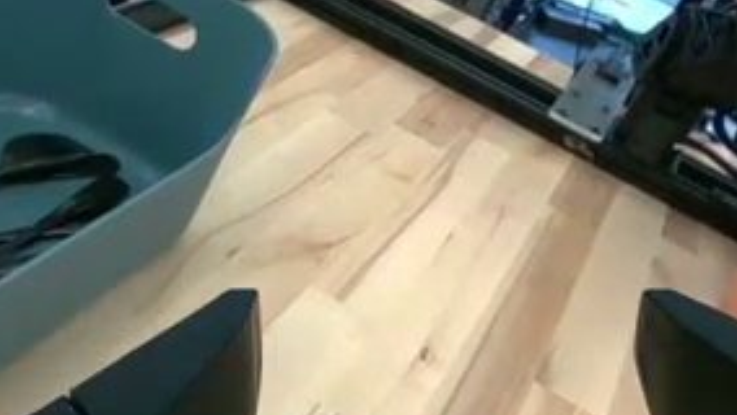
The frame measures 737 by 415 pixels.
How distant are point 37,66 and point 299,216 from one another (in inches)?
6.90

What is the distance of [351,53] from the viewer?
71.9 cm

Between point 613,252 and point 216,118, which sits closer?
point 216,118

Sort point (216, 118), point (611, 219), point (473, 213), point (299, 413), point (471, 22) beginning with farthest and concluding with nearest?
1. point (471, 22)
2. point (611, 219)
3. point (473, 213)
4. point (216, 118)
5. point (299, 413)

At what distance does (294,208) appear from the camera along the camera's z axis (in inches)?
20.32

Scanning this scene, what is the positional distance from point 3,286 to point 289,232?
0.708ft

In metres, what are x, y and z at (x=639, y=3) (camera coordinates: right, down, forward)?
(1.062, -0.798, 3.251)

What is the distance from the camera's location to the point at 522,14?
2817 millimetres

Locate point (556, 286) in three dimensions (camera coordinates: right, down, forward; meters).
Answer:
(0.122, 0.051, 0.545)

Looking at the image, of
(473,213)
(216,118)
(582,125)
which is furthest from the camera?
(582,125)

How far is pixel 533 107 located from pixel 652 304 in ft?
2.057

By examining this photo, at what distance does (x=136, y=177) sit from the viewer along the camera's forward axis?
480mm

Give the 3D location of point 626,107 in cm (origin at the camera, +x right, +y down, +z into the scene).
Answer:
(22.1, -8.6, 71.5)

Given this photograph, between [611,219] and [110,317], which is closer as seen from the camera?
[110,317]

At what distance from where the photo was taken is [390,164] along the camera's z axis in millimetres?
594

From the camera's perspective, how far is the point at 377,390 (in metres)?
0.419

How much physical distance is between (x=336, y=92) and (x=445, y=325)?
0.246 metres

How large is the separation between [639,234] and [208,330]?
587mm

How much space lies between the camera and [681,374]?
0.094 metres

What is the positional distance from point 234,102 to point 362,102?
0.740 feet

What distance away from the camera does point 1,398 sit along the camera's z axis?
13.56 inches

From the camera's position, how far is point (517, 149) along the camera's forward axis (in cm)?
67.9

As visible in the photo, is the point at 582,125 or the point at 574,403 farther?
the point at 582,125
